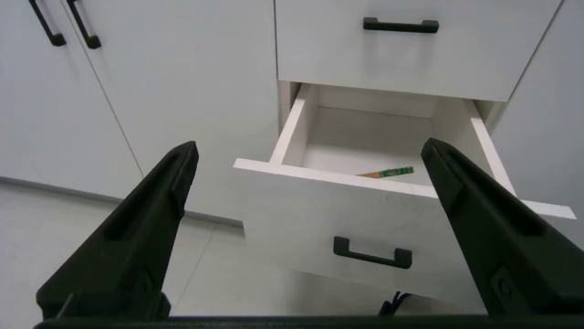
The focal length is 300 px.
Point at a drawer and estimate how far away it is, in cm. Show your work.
Position in the image: (463, 62)
Endpoints: (277, 50), (534, 50)
Size in pixels = 534 − 277 = 257 px
Real size ≈ 37.0 cm
Distance from the camera = focal length × real size ÷ size in pixels = 300 × 37.0 ÷ 257 = 43.2 cm
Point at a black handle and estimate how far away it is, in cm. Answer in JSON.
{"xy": [402, 255], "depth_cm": 39.0}
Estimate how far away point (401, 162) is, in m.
0.63
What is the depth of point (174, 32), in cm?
50.9
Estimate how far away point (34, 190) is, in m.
1.03
